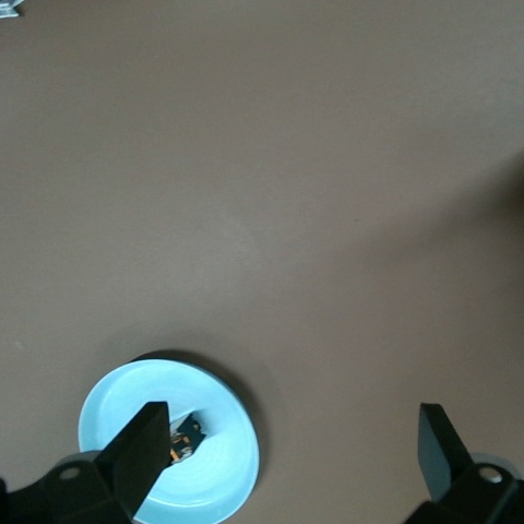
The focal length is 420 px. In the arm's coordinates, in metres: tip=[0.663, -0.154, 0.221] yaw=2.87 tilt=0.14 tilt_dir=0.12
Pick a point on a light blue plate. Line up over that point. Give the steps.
Light blue plate: at (204, 488)
Where the gripper would land: (340, 301)
Error right in the image: about -0.141 m
Error up in the image: about -0.198 m
Image right, in the arm's axes = (cos(yaw), sin(yaw)) = (cos(2.87), sin(2.87)) = (-0.963, 0.268)
Image up, in the arm's axes = (-sin(yaw), cos(yaw)) = (-0.268, -0.963)
Move = error right * image right + error up * image up = -0.141 * (-0.963, 0.268) + (-0.198) * (-0.268, -0.963) = (0.189, 0.153) m
New position = tip + move = (0.663, -0.154) + (0.189, 0.153) = (0.852, -0.001) m
Distance to move = sqrt(0.189^2 + 0.153^2) = 0.243 m
Lined up already (within 0.02 m)? 0.243 >= 0.02, so no
